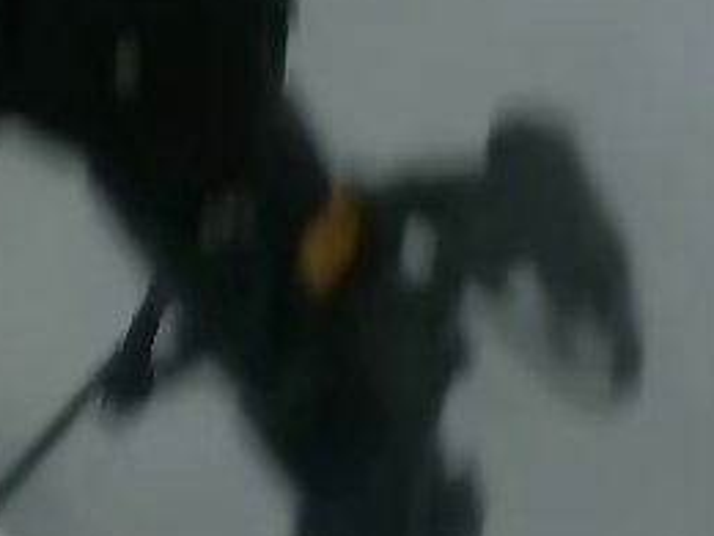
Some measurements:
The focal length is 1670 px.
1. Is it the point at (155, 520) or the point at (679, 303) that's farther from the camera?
point at (155, 520)
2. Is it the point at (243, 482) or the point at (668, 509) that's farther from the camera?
point at (243, 482)
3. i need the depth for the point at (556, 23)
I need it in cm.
82.9
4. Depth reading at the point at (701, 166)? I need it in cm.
79.6
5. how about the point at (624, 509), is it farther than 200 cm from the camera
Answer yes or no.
No.
